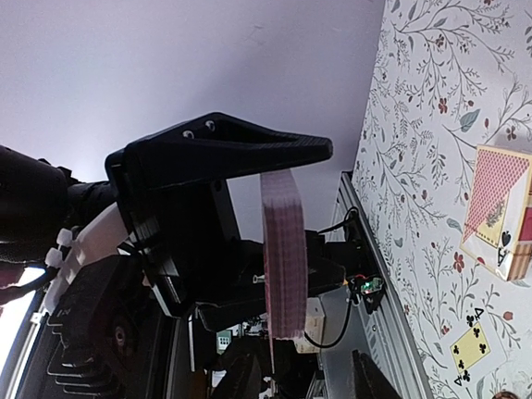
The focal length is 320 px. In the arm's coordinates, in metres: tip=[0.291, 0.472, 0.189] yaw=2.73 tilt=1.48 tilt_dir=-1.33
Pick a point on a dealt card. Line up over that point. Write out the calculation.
Dealt card: pixel (472, 347)
Spot straight below the gripper: (301, 368)
Offset right in the picture ≈ -0.143 m, after correcting for the viewing angle (in raw pixels, the point is right of the landing spot)
Offset up in the picture ≈ -0.004 m
Picture right, in the arm's axes = (cos(yaw), sin(yaw)) = (cos(2.73), sin(2.73)) = (-0.916, 0.400)
Picture up, in the arm's axes = (-sin(yaw), cos(yaw)) = (-0.400, -0.916)
Move = offset right · picture right + offset up · picture up = -0.143 · (-0.916, 0.400) + (-0.004) · (-0.400, -0.916) = (0.133, -0.054) m
Target = tip + move = (0.291, 0.472) + (0.133, -0.054) = (0.424, 0.418) m
Distance to move = √(0.133² + (-0.054)²) = 0.144 m
Lined up already (within 0.02 m)? 0.144 ≥ 0.02, so no
